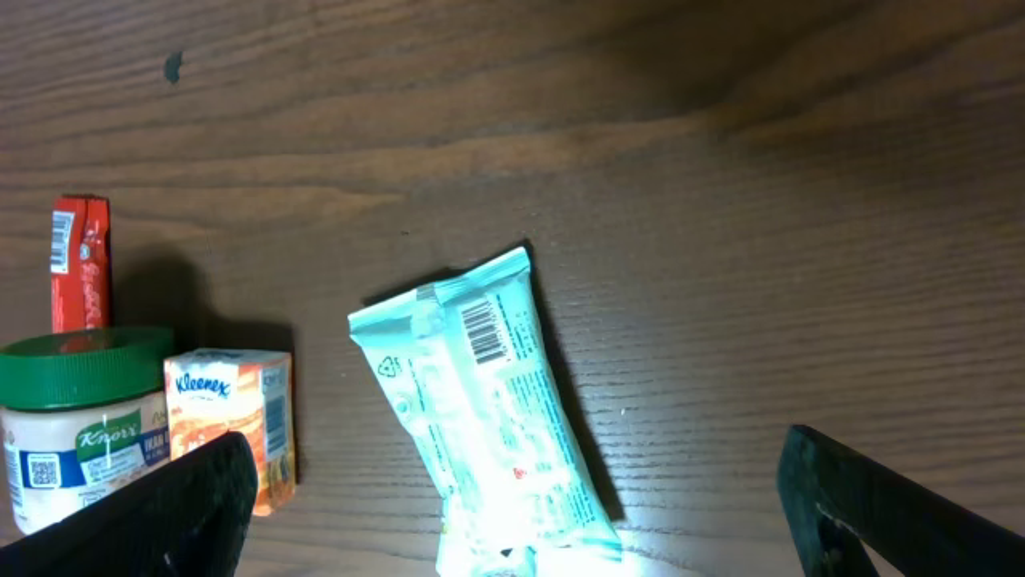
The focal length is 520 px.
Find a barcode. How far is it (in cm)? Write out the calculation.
Pixel: (478, 314)
Endpoints: (474, 304), (491, 359)
Span in pixels = √((491 - 474)² + (359 - 304)²) = 58 px
True span ≈ 2.3 cm
Distance = focal length · true span / span in pixels = 520 · 2.3 / 58 = 20.6 cm
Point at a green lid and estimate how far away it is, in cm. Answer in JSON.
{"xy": [87, 367], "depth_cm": 22.2}
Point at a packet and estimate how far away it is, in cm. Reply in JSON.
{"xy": [229, 385], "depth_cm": 23.0}
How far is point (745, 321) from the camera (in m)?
0.20
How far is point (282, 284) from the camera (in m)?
0.25
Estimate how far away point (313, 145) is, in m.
0.24
